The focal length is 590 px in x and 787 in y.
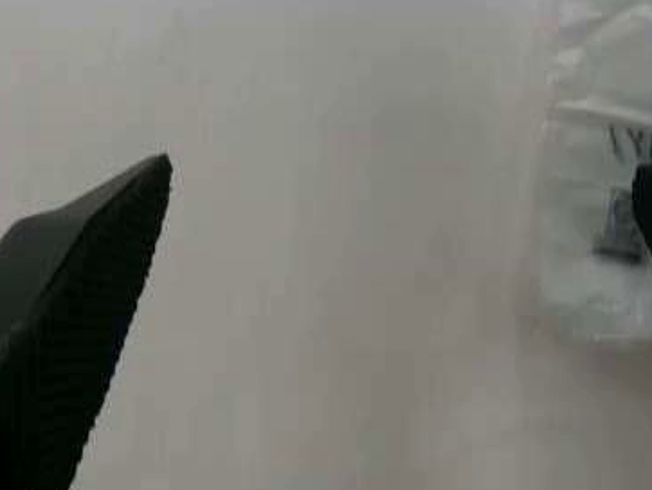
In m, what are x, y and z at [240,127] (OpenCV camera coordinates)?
(-0.077, -0.081, 0.530)

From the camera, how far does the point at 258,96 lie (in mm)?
519

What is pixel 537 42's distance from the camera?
477mm

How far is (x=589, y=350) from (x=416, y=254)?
189mm

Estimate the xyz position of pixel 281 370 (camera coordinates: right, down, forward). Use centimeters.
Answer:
(-4.4, 9.5, 60.9)

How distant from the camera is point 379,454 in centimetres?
63.1

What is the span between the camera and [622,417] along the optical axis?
0.59 metres

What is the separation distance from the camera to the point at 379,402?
2.000 ft

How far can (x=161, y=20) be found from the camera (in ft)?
1.66

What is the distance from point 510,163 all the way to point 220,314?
301 millimetres

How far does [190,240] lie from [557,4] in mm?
368

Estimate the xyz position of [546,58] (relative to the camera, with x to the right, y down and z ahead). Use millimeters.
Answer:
(187, -118, 478)

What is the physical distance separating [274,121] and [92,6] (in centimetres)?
17.6

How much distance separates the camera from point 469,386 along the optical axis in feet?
1.95

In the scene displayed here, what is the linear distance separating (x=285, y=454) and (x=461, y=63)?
0.36m

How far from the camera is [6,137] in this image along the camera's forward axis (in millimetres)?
555

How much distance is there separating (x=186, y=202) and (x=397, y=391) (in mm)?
253

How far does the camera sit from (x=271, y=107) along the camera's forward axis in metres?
0.52
